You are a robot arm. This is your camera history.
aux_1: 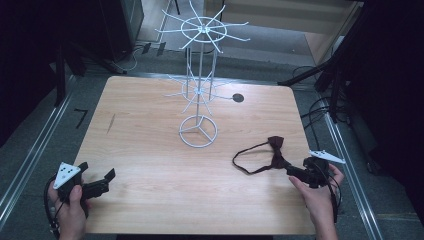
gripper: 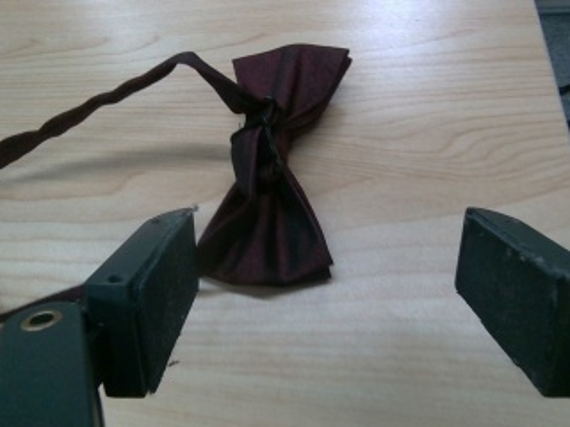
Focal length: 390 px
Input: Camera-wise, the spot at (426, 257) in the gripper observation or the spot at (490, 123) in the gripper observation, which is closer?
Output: The spot at (426, 257) in the gripper observation
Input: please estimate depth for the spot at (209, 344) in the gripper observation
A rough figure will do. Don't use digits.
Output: Fifteen centimetres
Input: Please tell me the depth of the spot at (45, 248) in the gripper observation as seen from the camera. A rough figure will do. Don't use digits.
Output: Eighteen centimetres
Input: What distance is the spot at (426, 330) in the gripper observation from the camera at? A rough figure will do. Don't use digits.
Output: Fourteen centimetres
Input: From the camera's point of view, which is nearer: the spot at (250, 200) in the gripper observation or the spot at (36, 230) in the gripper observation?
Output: The spot at (250, 200) in the gripper observation
